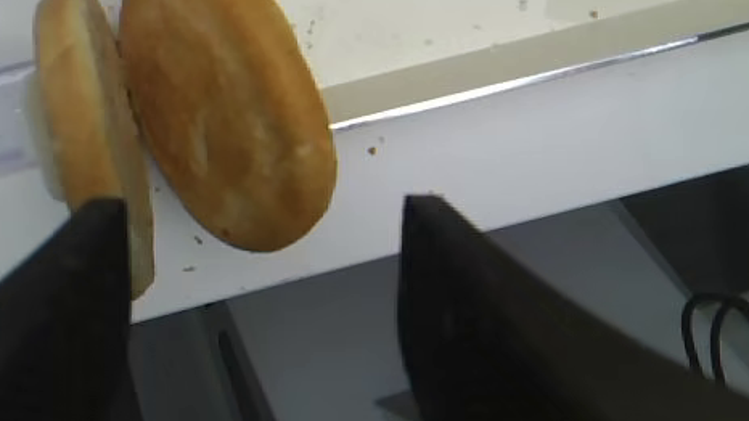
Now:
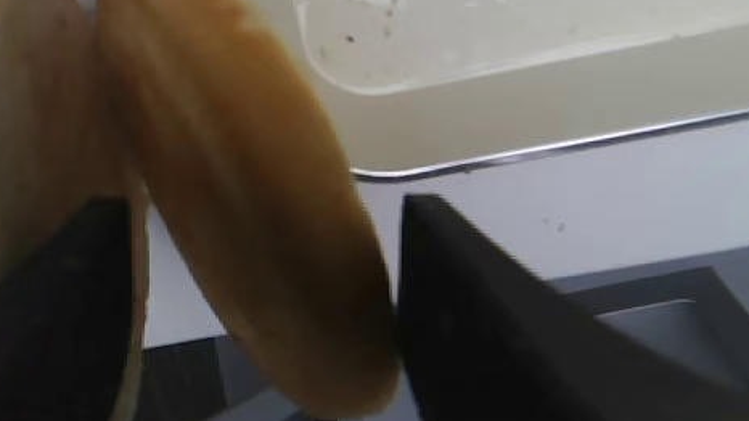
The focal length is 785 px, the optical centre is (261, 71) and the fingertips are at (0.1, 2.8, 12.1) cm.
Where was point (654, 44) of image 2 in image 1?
[483, 49]
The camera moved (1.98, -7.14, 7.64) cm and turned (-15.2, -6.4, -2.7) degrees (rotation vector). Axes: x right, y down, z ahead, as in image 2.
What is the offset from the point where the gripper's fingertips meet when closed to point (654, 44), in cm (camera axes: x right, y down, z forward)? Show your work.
In image 1: (483, 49)
Lens distortion: small
With the camera's turn undone = (483, 49) rotated by (15.2, 6.4, 2.7) degrees = (600, -158)
Shift in y = -158 - 44 = -202 px
Pixels from centre = -158 - 71 = -229 px
Depth = (focal length * move down - pixels from centre * move ahead) / shift = (785 * (-7.14) - (-229) * 7.64) / (-202) = (-5604.9 - (-1749.56)) / (-202) = -3855.34 / (-202) = 19.1 cm
Right of the camera = (x - centre x) * depth / focal length = (654 - 261) * 19.1 / 785 = 9.6 cm
Down from the camera = (y - centre y) * depth / focal length = (44 - 71) * 19.1 / 785 = -0.7 cm
Offset = (right, down, depth) - fingertips = (9.6, -0.7, 19.1) - (0.1, 2.8, 12.1) = (9.5, -3.5, 7.0) cm
Would closing now pinch that exact spot? no
